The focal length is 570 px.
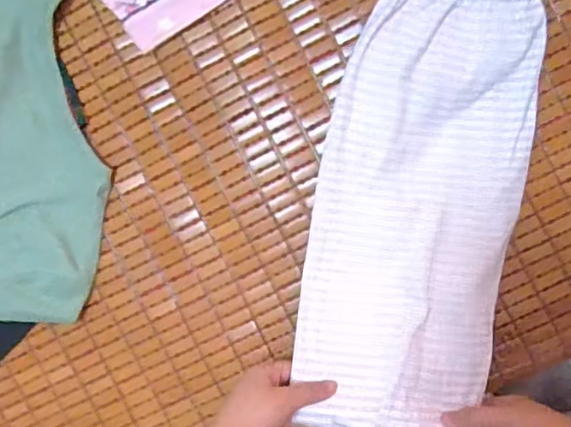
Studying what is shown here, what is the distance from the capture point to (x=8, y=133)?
575mm

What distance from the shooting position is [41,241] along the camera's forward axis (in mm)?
579

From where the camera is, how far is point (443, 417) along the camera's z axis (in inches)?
19.47

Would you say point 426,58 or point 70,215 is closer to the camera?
point 426,58

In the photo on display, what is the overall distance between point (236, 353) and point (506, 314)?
0.266 meters

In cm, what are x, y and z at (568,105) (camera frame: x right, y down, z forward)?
(26.4, -10.1, 51.6)

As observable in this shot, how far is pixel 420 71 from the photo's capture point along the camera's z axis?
0.503 m

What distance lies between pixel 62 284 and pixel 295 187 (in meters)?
0.252

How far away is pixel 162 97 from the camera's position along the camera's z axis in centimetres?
57.8

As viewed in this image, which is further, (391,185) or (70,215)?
(70,215)

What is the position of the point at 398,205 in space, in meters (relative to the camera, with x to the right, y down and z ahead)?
(0.104, -0.007, 0.519)

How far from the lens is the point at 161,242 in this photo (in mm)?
585

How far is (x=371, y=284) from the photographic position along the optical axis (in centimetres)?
52.1

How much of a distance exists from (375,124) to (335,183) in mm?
65

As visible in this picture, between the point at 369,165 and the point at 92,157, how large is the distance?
27.5 cm

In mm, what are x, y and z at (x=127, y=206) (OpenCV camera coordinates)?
(-156, -7, 585)

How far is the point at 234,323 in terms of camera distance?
58.0 centimetres

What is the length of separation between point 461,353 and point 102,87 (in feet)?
1.407

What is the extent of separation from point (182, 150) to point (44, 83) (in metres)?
0.148

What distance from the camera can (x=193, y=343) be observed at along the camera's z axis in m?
0.584

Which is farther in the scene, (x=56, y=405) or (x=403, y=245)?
(x=56, y=405)
